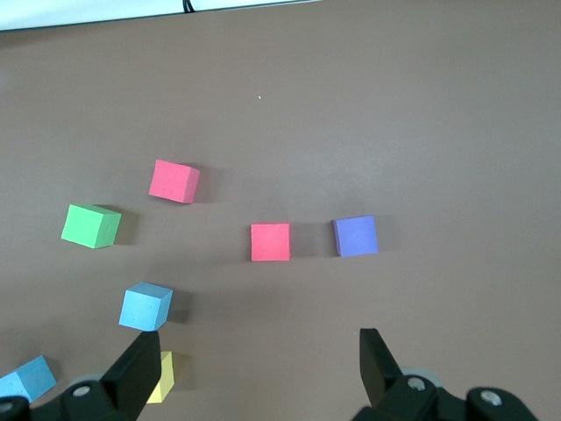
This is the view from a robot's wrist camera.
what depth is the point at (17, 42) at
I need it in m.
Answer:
It's about 0.627 m away.
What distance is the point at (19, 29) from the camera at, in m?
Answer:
The camera is 0.627 m from the point at (19, 29).
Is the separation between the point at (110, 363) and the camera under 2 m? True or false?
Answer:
True
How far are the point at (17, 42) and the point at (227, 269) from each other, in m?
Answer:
Somewhere around 0.576 m.
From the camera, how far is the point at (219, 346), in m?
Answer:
The depth is 0.615 m.
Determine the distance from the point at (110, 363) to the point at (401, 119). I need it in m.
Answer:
That's roughly 0.692 m.
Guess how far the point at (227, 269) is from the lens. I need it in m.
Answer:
It's 0.613 m away.
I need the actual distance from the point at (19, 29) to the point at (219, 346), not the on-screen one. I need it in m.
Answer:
Somewhere around 0.695 m.
